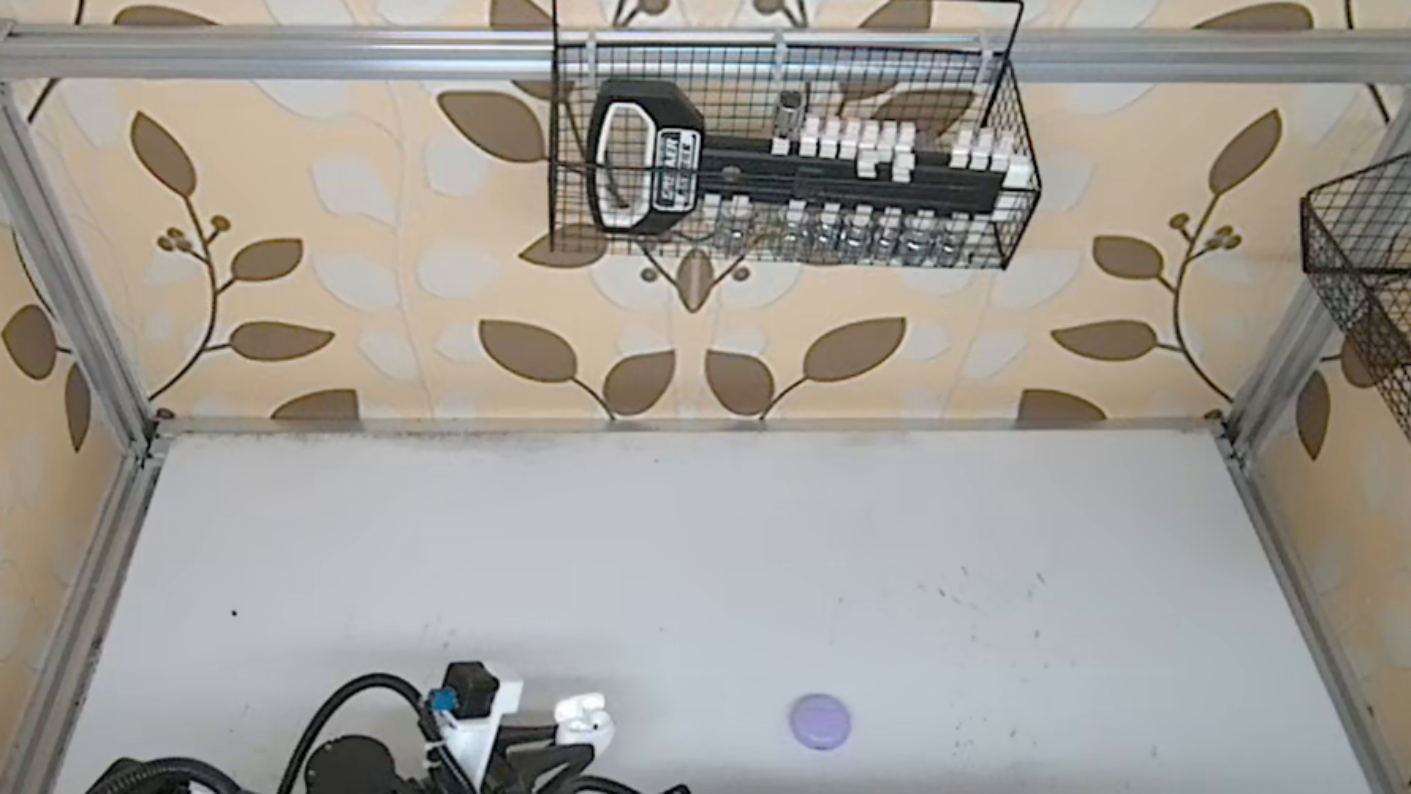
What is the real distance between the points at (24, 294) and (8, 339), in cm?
6.4
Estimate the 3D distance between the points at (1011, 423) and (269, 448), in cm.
79.4
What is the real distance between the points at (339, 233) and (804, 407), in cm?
51.1
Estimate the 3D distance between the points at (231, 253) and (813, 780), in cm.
72.3
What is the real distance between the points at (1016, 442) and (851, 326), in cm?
22.1
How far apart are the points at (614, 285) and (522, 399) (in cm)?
16.9
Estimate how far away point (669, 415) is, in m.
1.261
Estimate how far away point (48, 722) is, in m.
1.069
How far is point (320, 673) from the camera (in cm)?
80.4
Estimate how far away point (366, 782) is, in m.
0.727
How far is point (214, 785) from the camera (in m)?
0.568
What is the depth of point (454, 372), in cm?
121.7
